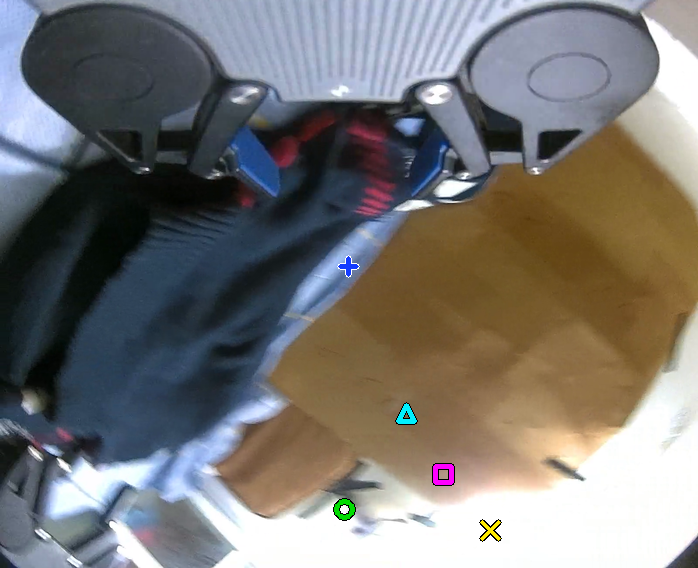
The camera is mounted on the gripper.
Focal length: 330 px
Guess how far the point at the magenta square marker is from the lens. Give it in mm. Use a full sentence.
The point at the magenta square marker has a depth from the camera of 492 millimetres.
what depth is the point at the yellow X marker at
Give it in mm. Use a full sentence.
The point at the yellow X marker lies at roughly 441 millimetres from the camera.
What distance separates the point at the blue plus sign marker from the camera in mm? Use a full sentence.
From where the picture was taken, the point at the blue plus sign marker is about 512 millimetres away.
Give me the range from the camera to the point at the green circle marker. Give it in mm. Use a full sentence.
Seen from the camera, the point at the green circle marker lies at a depth of 541 millimetres.
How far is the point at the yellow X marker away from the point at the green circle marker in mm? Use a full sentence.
The point at the green circle marker lies at a distance from the point at the yellow X marker of about 306 millimetres.
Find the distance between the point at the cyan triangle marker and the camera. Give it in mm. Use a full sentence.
The point at the cyan triangle marker has a depth from the camera of 522 millimetres.
